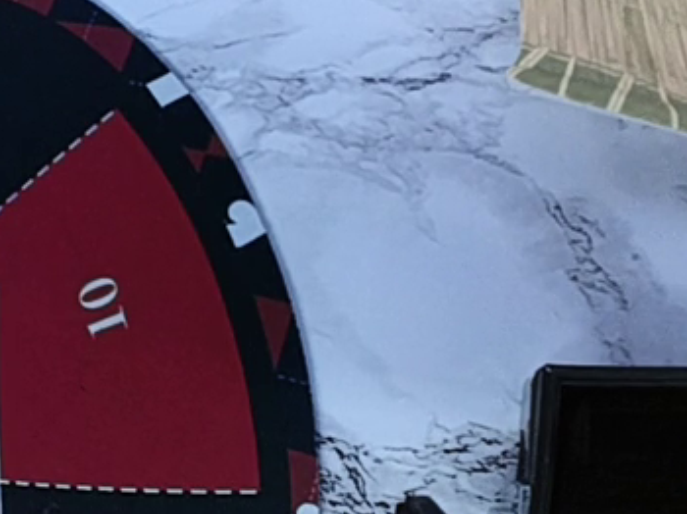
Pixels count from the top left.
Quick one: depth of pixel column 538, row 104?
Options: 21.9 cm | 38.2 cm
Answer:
21.9 cm
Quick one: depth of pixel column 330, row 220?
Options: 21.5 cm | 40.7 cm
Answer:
21.5 cm
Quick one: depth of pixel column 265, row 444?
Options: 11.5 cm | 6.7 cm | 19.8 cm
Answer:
19.8 cm
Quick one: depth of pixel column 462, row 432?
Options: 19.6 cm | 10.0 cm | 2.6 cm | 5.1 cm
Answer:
19.6 cm
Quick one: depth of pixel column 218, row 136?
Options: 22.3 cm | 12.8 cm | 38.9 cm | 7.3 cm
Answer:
22.3 cm
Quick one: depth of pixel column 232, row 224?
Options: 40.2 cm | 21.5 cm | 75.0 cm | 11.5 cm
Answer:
21.5 cm
